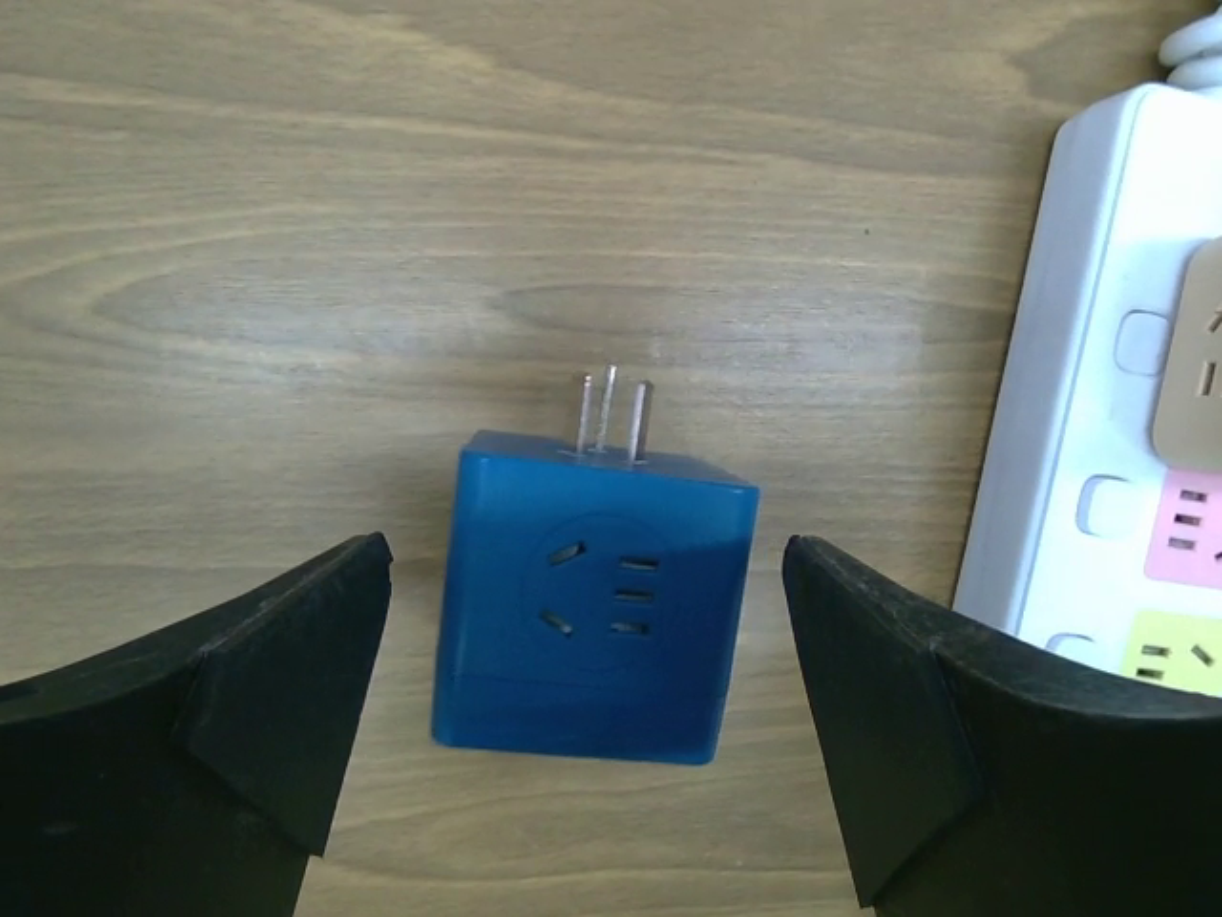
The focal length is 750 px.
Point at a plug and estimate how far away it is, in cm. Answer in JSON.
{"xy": [596, 568], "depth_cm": 13.8}
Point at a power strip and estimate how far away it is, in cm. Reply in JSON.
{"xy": [1093, 558], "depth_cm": 18.8}
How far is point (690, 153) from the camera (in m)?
0.193
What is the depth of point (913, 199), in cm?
20.2
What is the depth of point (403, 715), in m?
0.202
